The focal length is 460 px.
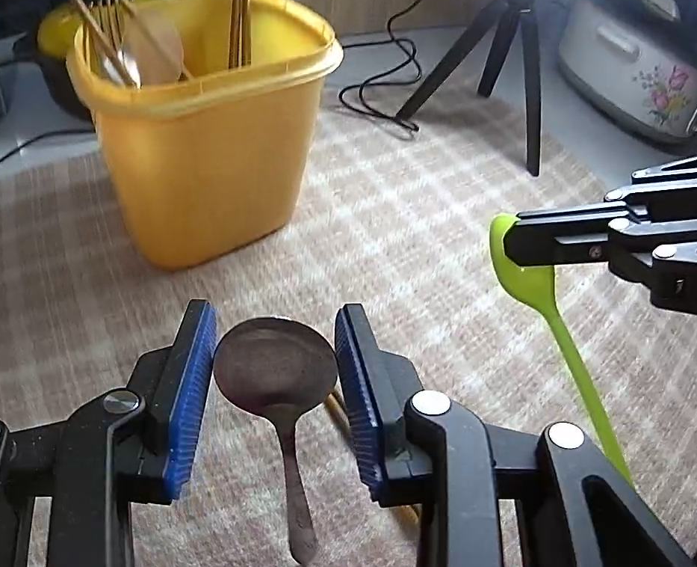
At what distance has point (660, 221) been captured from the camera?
0.163 meters

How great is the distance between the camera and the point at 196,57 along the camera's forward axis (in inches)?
10.61

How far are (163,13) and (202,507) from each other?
0.951 ft

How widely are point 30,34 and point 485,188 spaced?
17.69 inches

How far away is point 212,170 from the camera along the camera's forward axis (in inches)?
9.05

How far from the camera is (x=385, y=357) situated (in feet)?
0.336

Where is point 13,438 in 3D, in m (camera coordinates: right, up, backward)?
(-0.057, -0.031, -0.064)

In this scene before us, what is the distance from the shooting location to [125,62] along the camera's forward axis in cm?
22.6

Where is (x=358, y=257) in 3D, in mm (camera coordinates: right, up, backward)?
(7, 18, -327)

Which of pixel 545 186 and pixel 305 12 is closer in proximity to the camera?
pixel 305 12

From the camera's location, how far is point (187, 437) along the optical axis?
80 millimetres

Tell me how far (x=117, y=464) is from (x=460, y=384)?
0.243 metres

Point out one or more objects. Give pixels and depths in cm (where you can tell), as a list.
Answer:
- metal spoon [280, 378]: 11.6 cm
- flowered cooker [637, 78]: 47.5 cm
- yellow bin [208, 146]: 21.3 cm
- green spoon [555, 318]

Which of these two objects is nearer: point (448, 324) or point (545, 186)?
point (448, 324)

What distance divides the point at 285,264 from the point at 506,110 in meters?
0.355

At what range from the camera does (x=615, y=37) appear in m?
0.457

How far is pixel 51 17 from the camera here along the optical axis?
29.9cm

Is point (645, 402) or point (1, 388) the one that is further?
point (645, 402)
